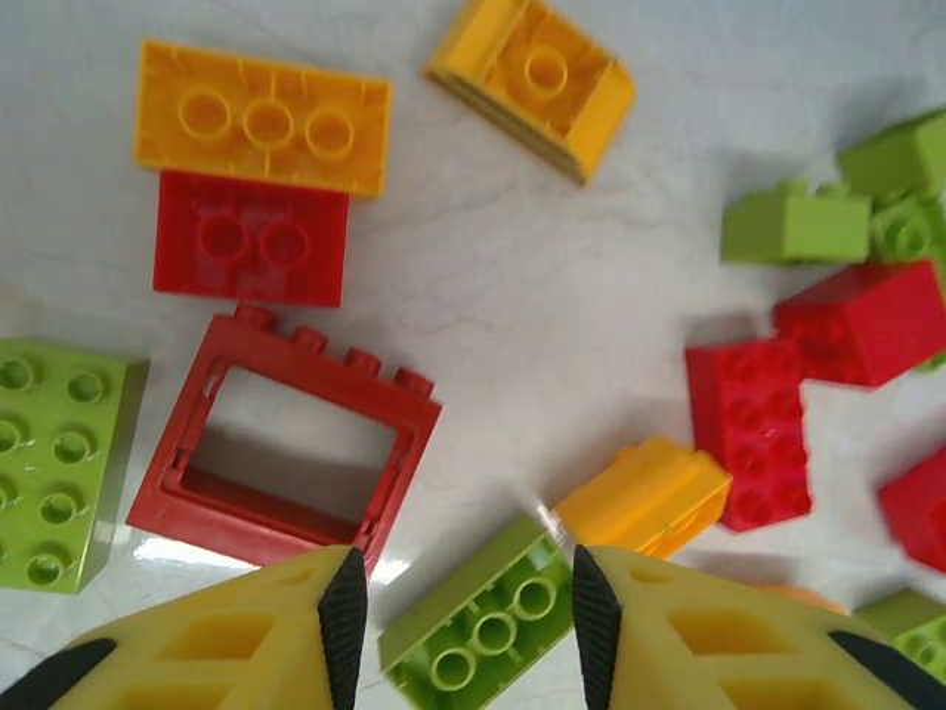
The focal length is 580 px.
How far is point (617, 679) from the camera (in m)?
0.070
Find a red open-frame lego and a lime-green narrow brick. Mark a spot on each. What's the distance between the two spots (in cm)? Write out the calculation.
Red open-frame lego: at (185, 503), depth ≈ 14.7 cm
Lime-green narrow brick: at (70, 403), depth ≈ 14.9 cm
Difference in the image plane ≈ 4.0 cm
Depth difference = 14.9 - 14.7 = 0.2 cm
Total distance = sqrt(difference in the image plane^2 + depth difference^2) = sqrt(4.0^2 + 0.2^2) = 4.0 cm
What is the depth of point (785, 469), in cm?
19.7
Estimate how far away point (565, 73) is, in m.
0.168
